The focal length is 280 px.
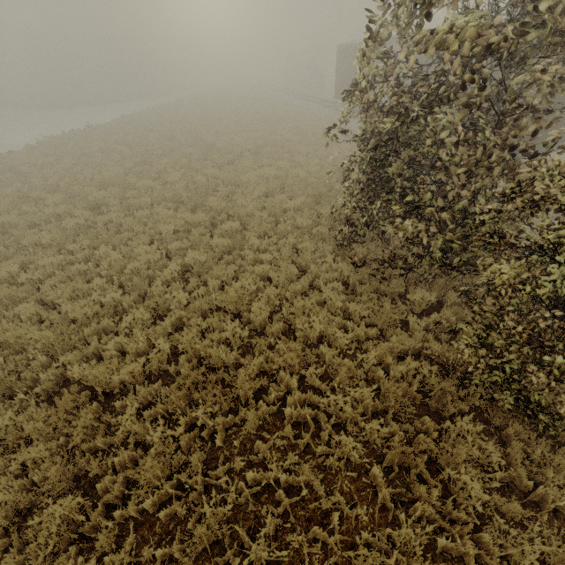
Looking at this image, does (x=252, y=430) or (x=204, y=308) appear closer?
(x=252, y=430)

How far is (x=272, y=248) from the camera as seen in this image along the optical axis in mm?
8719

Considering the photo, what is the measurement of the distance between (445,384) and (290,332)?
123 inches

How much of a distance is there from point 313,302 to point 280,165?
10.8 meters

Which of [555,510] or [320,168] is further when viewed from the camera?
[320,168]

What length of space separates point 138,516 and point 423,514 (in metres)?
3.83

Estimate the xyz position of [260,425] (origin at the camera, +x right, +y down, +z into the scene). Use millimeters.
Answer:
(-367, 2434, 4793)

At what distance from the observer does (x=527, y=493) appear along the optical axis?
391cm

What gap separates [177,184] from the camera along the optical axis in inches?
519

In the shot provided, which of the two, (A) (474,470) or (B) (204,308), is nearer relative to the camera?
(A) (474,470)

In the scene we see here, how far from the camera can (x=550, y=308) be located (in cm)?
337

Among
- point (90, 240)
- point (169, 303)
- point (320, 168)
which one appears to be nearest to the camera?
point (169, 303)

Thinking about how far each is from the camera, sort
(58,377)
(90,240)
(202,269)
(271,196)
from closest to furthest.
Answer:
(58,377) → (202,269) → (90,240) → (271,196)

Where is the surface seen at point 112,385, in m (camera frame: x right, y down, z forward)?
(-3.05, 1.85, 5.08)

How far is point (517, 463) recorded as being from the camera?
12.7ft

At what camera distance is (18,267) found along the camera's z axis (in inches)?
334

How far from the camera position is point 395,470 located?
416cm

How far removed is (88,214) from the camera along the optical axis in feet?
35.4

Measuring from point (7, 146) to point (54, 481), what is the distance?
108 ft

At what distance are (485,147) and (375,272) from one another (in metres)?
3.64

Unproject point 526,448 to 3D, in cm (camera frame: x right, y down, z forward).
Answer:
(359, 243, 415)

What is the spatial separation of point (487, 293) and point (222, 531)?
16.1 ft
